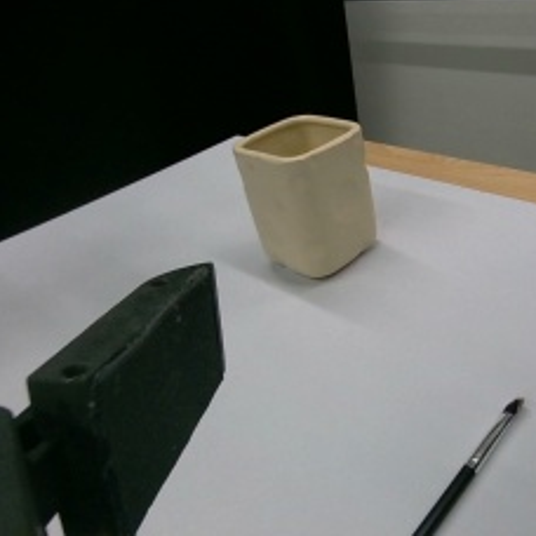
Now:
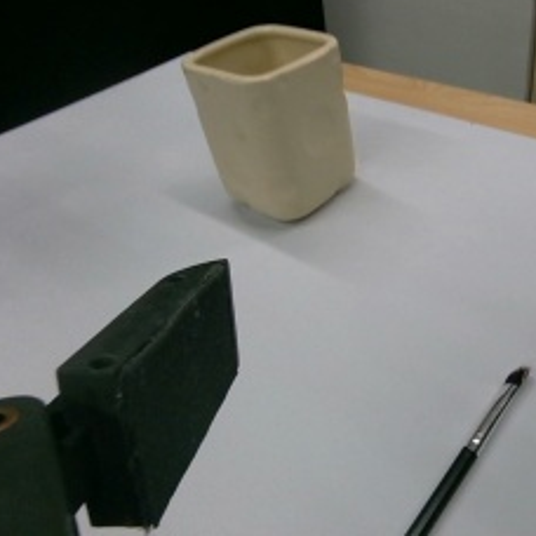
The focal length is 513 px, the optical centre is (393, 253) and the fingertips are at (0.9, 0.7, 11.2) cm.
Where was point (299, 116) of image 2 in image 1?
[328, 188]
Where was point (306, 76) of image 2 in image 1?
[334, 156]
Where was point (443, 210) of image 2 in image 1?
[453, 267]
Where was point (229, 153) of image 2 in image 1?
[268, 221]
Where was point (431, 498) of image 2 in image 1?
[431, 511]
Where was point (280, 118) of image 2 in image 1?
[312, 191]
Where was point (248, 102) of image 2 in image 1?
[285, 178]
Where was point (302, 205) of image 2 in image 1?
[330, 264]
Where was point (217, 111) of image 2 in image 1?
[260, 186]
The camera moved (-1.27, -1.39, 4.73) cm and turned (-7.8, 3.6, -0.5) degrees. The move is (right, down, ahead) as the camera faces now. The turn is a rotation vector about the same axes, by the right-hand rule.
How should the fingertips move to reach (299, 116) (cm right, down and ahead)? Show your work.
Same point in image 1: (328, 188)
Lens distortion: small
Without the rotation = (328, 188) rotated by (7.8, -3.6, 0.5) degrees = (294, 114)
Disparity in x = 294 - 299 = -5 px, too small to triangulate
Depth by eye ≈ 31.1 cm
Right of the camera = (x - centre x) * depth / focal length = (299 - 393) * 31.1 / 513 = -5.7 cm
Down from the camera = (y - centre y) * depth / focal length = (116 - 253) * 31.1 / 513 = -8.3 cm
From the fingertips = (right, down, depth) - fingertips = (-5.7, -8.3, 31.1) - (0.9, 0.7, 11.2) = (-6.6, -9.0, 19.9) cm
Would closing now pinch that exact spot? no
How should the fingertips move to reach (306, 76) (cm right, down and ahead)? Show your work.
Same point in image 1: (334, 156)
Lens distortion: small
Without the rotation = (334, 156) rotated by (7.8, -3.6, 0.5) degrees = (299, 79)
Disparity in x = 299 - 306 = -7 px, too small to triangulate
Depth by eye ≈ 30.4 cm
Right of the camera = (x - centre x) * depth / focal length = (306 - 393) * 30.4 / 513 = -5.2 cm
Down from the camera = (y - centre y) * depth / focal length = (76 - 253) * 30.4 / 513 = -10.5 cm
From the fingertips = (right, down, depth) - fingertips = (-5.2, -10.5, 30.4) - (0.9, 0.7, 11.2) = (-6.1, -11.2, 19.2) cm
Would closing now pinch that exact spot? no
